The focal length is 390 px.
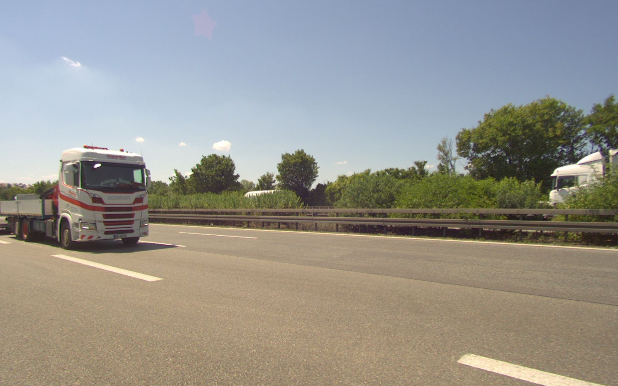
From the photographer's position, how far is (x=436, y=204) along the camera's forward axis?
1656cm

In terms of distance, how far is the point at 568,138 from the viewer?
33842mm

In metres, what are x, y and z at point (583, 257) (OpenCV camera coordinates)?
(6.97, 1.61, 10.38)

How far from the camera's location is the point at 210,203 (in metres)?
26.0

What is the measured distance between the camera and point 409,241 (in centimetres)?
1491

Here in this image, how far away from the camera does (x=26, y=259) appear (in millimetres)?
10646

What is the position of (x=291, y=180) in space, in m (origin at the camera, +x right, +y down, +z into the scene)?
(-2.50, -1.68, 53.15)

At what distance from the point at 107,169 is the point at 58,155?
1.91 meters

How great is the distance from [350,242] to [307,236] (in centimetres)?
319

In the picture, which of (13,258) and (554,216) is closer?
(13,258)

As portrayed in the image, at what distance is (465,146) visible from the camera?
40071mm

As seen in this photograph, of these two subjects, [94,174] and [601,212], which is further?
[94,174]

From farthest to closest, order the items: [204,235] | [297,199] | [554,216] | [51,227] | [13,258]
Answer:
1. [297,199]
2. [204,235]
3. [554,216]
4. [51,227]
5. [13,258]

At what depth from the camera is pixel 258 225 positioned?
79.9 ft

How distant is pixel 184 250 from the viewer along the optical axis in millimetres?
12756

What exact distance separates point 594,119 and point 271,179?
36876 millimetres

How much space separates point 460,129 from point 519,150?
606cm

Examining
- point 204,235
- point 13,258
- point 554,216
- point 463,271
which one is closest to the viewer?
point 463,271

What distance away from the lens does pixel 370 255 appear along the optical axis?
11.1m

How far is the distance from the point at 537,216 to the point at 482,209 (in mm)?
3626

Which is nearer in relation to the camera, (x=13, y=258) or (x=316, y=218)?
(x=13, y=258)

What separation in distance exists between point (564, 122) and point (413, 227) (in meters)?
23.8

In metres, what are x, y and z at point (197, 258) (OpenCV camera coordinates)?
(-3.14, 1.81, 10.71)
